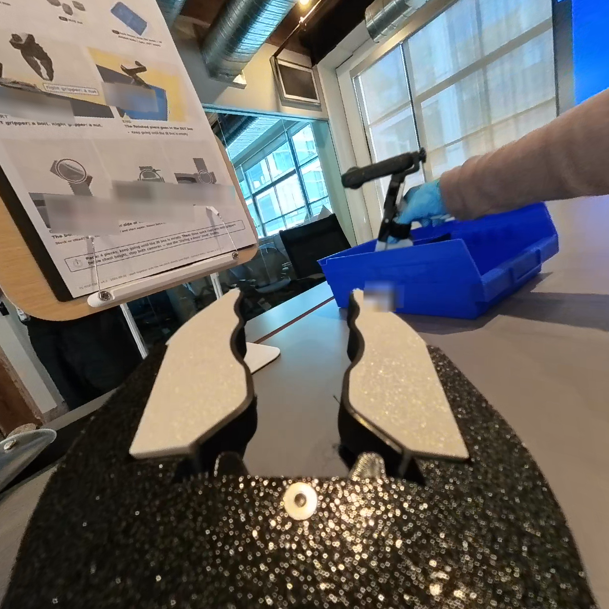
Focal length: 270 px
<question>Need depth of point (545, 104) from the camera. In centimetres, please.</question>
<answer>298.6 centimetres</answer>
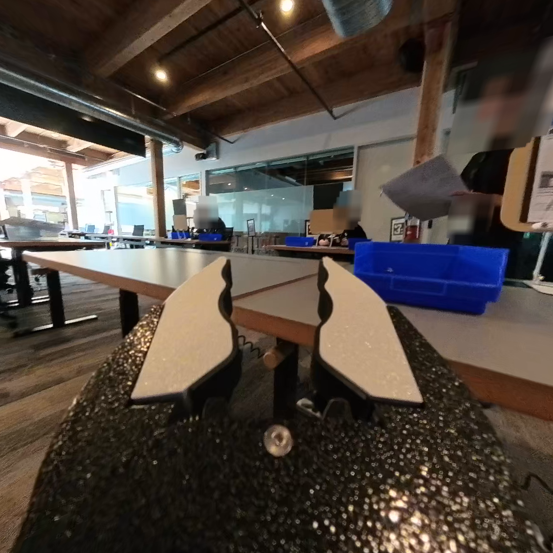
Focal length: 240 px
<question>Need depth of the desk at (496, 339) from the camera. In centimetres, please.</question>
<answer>28.2 centimetres</answer>
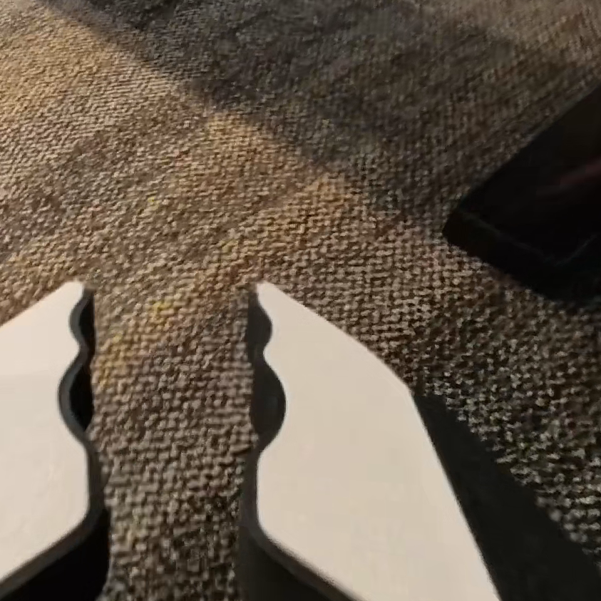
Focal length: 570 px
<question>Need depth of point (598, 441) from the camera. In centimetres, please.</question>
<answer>35.2 centimetres</answer>
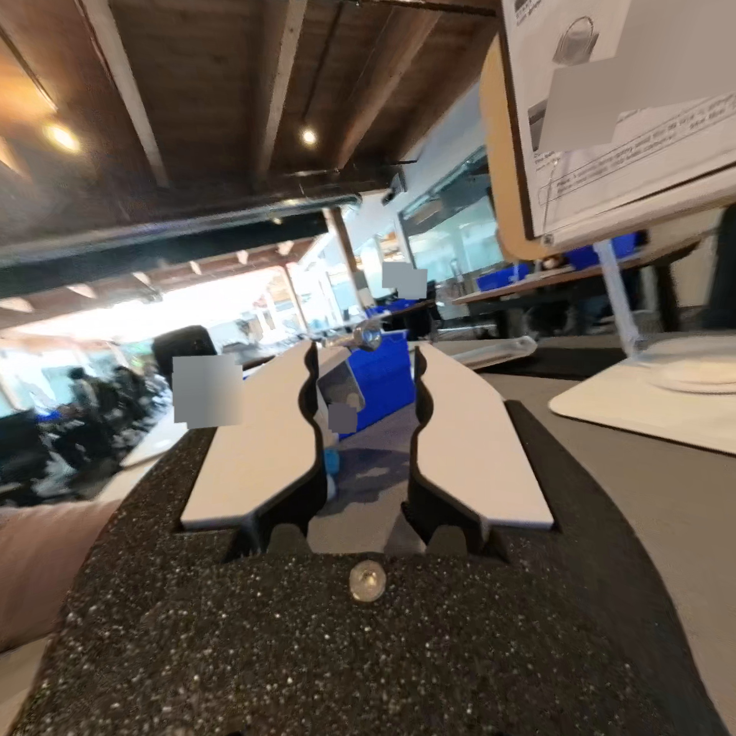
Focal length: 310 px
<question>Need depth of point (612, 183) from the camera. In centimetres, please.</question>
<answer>26.7 centimetres</answer>
